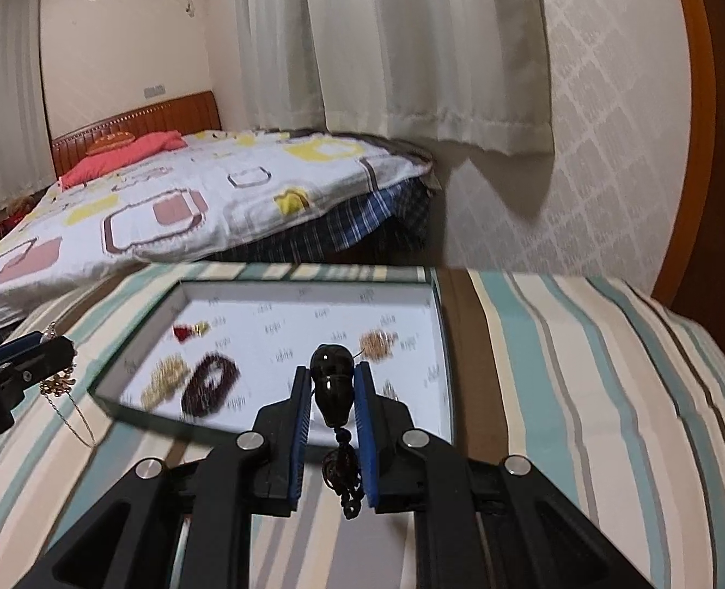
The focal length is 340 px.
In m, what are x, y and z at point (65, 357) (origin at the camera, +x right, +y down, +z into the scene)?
(-0.166, 0.036, 0.129)

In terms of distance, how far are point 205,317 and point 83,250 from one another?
456 millimetres

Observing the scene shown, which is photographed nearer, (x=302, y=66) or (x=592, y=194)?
(x=592, y=194)

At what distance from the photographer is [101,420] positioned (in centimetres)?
24.4

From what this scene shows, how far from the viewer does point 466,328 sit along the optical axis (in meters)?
0.356

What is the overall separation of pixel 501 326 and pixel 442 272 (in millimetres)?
157

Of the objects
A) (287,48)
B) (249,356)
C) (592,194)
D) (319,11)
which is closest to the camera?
(249,356)

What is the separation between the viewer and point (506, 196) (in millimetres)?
826

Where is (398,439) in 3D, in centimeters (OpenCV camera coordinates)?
(1.0, 3.6, 7.7)

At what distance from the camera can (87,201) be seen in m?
0.841

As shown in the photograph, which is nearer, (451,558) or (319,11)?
(451,558)

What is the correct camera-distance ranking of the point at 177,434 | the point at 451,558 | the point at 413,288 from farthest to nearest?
the point at 413,288, the point at 177,434, the point at 451,558

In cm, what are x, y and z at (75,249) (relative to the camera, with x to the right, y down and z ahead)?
(-63.6, -10.2, 53.7)

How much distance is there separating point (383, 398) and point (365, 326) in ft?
0.881

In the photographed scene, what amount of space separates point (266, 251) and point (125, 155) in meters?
1.678

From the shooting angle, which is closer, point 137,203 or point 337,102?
point 137,203

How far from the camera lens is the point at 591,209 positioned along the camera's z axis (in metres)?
0.642

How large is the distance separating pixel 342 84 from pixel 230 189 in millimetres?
590

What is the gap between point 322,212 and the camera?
32.10 inches

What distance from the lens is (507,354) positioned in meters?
0.317

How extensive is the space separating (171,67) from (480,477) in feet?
9.973

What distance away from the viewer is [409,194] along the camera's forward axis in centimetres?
96.2

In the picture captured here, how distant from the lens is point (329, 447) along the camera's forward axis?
0.209m
